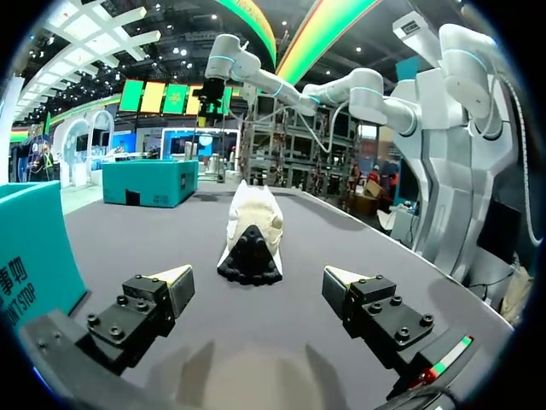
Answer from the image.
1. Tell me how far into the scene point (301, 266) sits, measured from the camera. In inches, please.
11.1 inches.
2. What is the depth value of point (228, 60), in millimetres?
475 millimetres.
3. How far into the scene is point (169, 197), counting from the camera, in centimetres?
49.3 centimetres.
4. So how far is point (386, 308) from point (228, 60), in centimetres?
71.8 centimetres.
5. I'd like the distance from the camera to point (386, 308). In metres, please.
0.053 metres.
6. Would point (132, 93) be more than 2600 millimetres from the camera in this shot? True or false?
True.
